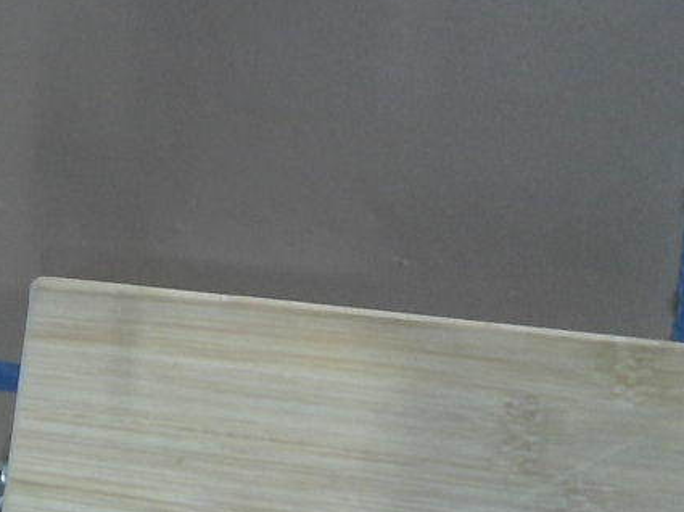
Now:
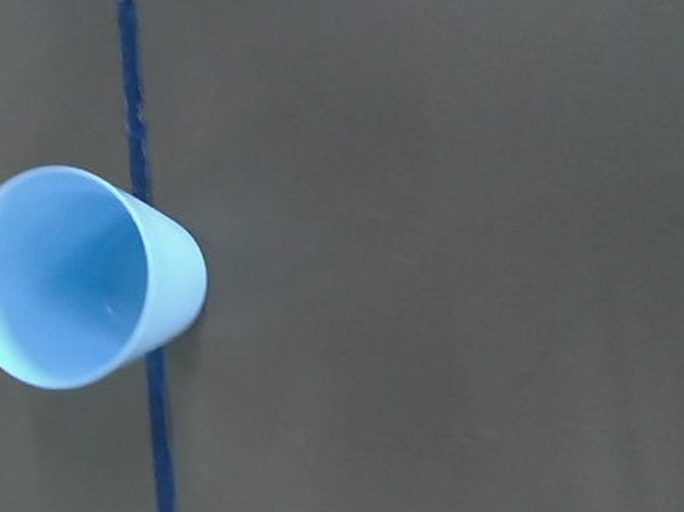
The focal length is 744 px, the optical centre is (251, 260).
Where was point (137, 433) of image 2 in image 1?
out of view
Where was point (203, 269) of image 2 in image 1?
out of view
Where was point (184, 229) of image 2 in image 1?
out of view
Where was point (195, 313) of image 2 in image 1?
out of view
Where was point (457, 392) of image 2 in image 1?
out of view
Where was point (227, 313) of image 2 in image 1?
out of view
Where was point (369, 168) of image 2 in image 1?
out of view
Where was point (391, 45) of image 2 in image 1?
out of view
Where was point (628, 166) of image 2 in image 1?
out of view
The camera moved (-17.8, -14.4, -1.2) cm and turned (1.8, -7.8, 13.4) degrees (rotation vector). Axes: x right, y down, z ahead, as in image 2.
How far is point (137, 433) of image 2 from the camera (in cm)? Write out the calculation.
Same point in image 1: out of view, so can't triangulate
Estimated depth ≈ 34.0 cm
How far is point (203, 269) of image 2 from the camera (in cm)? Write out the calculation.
Same point in image 1: out of view, so can't triangulate
Estimated depth ≈ 32.9 cm
